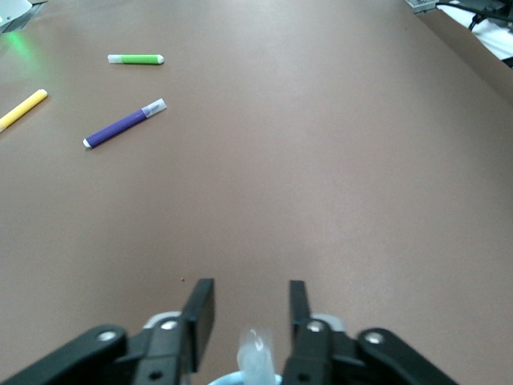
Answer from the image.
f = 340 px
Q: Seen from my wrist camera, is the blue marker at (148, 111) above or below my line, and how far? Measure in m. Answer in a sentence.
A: Looking through the wrist camera, the vertical separation between the gripper's forward line and the blue marker at (148, 111) is 0.120 meters up.
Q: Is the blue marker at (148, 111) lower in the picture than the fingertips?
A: No.
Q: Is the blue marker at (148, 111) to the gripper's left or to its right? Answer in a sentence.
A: Aligning the TCP with the blue marker at (148, 111) requires a shift to the left.
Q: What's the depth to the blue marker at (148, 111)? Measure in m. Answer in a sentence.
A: From the lens, the blue marker at (148, 111) is about 0.517 meters away.
